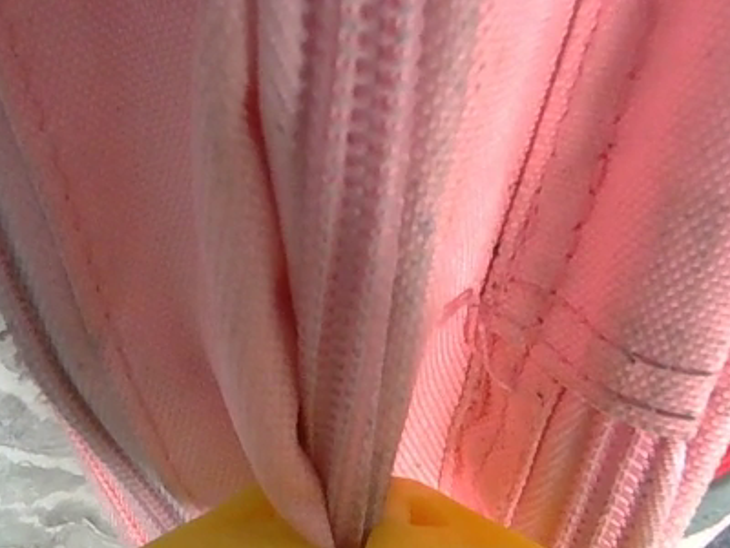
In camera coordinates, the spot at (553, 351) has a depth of 9.0 cm.
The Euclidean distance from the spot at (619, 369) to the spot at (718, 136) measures 2.8 cm.
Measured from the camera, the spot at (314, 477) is 7.3 cm away.
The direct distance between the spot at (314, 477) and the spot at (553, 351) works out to 3.5 cm.
